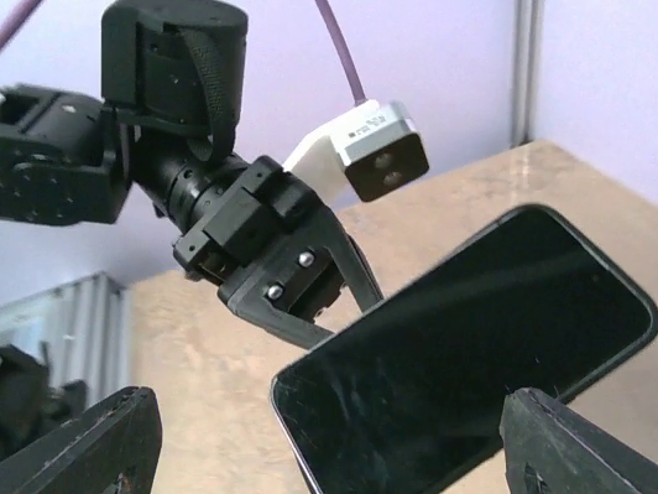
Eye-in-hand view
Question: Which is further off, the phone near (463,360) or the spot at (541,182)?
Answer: I think the spot at (541,182).

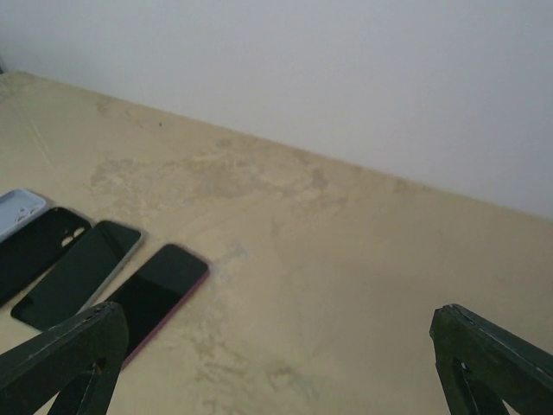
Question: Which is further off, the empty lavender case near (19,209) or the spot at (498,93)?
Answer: I think the empty lavender case near (19,209).

